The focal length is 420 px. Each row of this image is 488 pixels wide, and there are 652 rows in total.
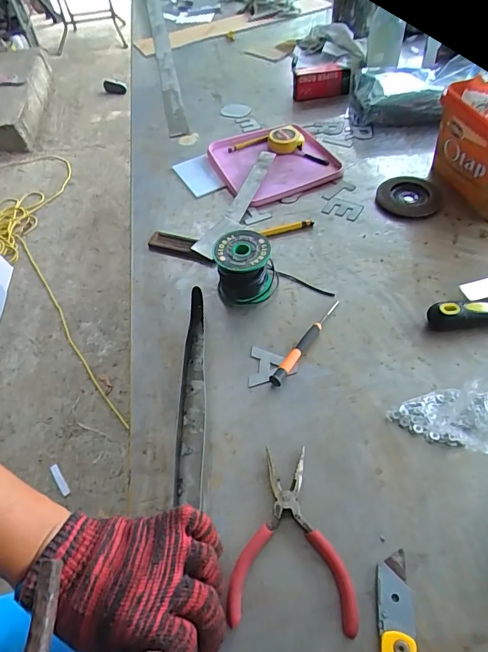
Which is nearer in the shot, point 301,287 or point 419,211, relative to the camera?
point 301,287

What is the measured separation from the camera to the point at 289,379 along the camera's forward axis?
1.556ft

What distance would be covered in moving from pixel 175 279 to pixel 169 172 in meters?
0.247

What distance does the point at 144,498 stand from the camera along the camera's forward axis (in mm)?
401

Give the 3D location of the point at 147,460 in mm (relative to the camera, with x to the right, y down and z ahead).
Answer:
(-97, 136, 427)

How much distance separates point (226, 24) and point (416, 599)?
4.581 ft

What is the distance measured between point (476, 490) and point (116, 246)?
1627 mm

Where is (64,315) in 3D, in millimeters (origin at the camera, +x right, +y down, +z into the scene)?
(-674, -40, 1581)

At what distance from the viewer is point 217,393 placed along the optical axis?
1.524 feet

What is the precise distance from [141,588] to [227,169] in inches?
24.48

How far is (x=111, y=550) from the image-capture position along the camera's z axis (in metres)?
0.318

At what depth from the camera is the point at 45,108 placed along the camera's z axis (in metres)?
2.332

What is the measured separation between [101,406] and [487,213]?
1142 mm

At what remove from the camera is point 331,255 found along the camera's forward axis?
59.1 cm

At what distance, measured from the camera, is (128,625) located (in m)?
0.281

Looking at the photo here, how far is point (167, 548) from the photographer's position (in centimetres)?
31.6

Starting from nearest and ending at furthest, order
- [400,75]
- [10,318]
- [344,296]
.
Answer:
[344,296] < [400,75] < [10,318]

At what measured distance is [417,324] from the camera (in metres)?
0.506

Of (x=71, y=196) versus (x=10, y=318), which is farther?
(x=71, y=196)

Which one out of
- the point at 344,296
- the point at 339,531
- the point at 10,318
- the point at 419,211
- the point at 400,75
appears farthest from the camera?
the point at 10,318

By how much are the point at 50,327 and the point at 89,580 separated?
1402 millimetres

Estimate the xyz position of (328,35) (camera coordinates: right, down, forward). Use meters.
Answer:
(0.202, -0.695, 1.009)

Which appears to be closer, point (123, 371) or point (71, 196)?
point (123, 371)
